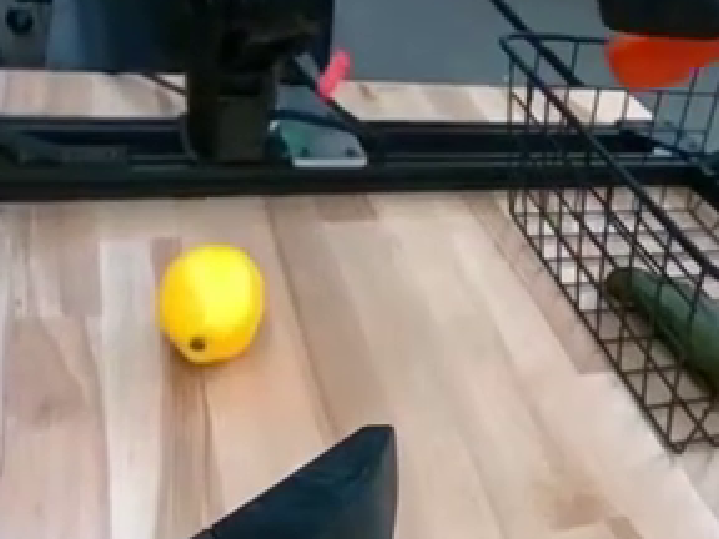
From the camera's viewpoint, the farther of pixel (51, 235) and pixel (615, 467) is pixel (51, 235).
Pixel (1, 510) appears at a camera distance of 0.348 metres.
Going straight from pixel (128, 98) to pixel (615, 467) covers 0.465 metres.
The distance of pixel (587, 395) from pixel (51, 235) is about 0.317 metres.
